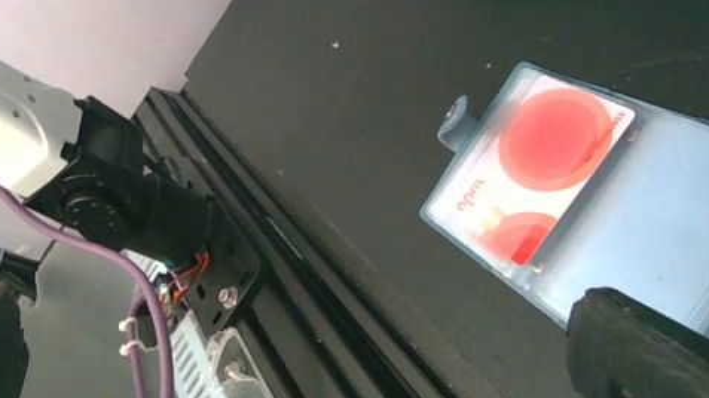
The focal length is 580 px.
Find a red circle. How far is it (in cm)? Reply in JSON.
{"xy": [558, 138], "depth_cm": 27.3}
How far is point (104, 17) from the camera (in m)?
0.703
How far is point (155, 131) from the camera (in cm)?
66.9
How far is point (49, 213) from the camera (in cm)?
40.0
